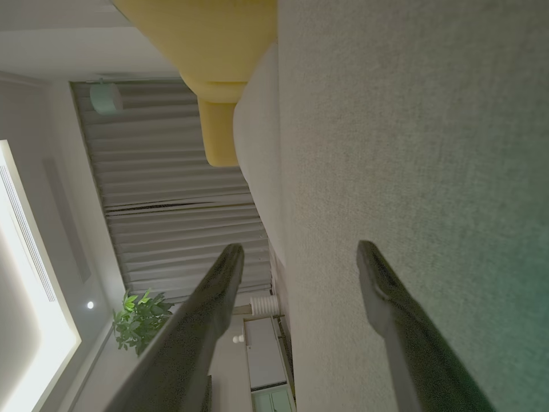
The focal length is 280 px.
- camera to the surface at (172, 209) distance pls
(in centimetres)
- 378 cm
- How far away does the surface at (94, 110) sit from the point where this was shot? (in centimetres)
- 338 cm
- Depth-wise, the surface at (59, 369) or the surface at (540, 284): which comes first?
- the surface at (540, 284)
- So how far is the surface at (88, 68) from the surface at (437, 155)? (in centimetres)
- 327 cm
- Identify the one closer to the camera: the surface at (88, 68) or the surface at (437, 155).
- the surface at (437, 155)
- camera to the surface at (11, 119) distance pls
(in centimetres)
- 271 cm
